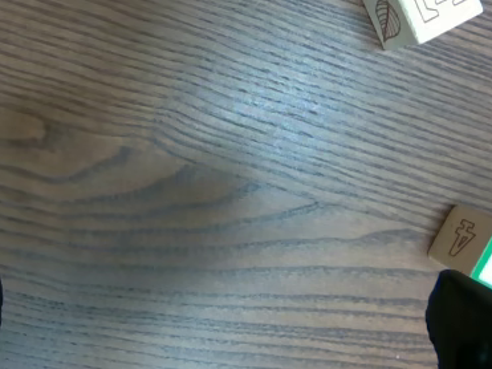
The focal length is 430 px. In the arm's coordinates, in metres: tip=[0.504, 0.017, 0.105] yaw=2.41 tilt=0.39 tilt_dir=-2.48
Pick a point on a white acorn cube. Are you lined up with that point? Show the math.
White acorn cube: at (422, 1)
Going straight down, the gripper lands at: (177, 196)
Offset right in the image ≈ 0.097 m
Offset up in the image ≈ 0.085 m
Image right, in the arm's axes = (cos(yaw), sin(yaw)) = (cos(2.41), sin(2.41)) = (-0.744, 0.668)
Image up, in the arm's axes = (-sin(yaw), cos(yaw)) = (-0.668, -0.744)
Move = offset right × image right + offset up × image up = 0.097 × (-0.744, 0.668) + 0.085 × (-0.668, -0.744) = (-0.129, 0.002) m
New position = tip + move = (0.504, 0.017) + (-0.129, 0.002) = (0.375, 0.019) m
Distance to move = √((-0.129)² + 0.002²) = 0.129 m
Lined up (within 0.02 m)? 0.129 ≥ 0.02, so no
